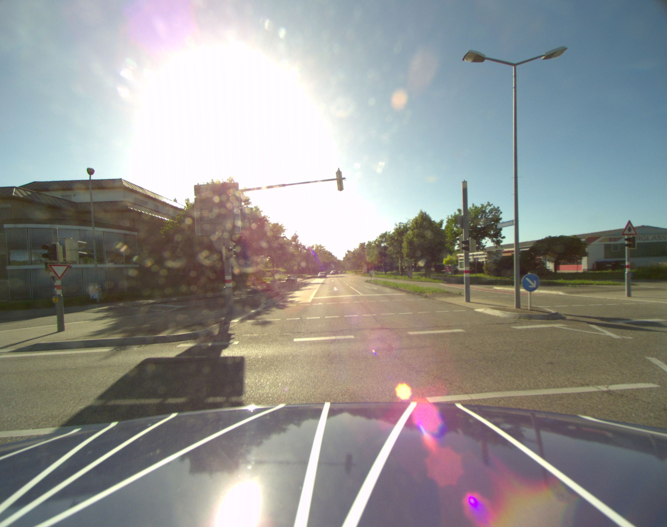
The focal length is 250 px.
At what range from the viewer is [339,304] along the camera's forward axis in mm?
13211

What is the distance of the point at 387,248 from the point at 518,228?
47.1 meters

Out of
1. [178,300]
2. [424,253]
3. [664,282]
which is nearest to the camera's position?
[178,300]

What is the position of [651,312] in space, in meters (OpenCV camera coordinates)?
(11.11, 1.72, 9.10)

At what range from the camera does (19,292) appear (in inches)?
769

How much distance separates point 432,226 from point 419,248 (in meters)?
3.66

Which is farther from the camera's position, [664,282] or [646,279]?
[646,279]

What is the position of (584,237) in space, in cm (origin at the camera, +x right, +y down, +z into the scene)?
(3431, -352, 3589)

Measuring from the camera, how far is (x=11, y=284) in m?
19.4

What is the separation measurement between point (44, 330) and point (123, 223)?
20.3 m

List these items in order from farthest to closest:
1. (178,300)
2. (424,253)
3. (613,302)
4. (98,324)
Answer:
(424,253)
(178,300)
(613,302)
(98,324)

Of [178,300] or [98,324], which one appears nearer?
[98,324]

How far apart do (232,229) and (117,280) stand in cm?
2002

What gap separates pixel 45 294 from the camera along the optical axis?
1993 cm

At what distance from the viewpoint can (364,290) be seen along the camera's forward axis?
21.4 meters

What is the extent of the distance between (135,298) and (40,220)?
12.9m

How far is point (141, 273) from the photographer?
26.3 metres

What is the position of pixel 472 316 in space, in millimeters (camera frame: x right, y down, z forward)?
(5019, 1922, 9261)

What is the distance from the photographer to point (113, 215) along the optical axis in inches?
991

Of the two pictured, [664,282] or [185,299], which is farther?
[664,282]

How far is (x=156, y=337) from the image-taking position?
6780 millimetres

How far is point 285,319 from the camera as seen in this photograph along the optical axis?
31.5 feet

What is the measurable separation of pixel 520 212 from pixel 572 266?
37.7 meters
